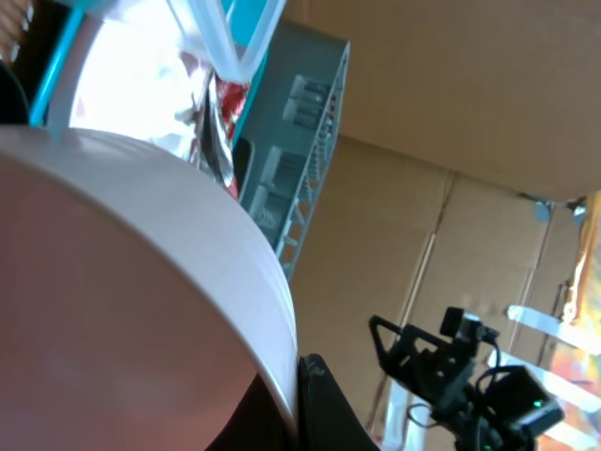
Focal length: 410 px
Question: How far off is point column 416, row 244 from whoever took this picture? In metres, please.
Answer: 1.225 m from the camera.

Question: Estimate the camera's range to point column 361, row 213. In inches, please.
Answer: 48.7 in.

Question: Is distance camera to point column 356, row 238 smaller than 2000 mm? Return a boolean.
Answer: true

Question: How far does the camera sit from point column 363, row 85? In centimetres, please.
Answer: 89.9 cm or so.

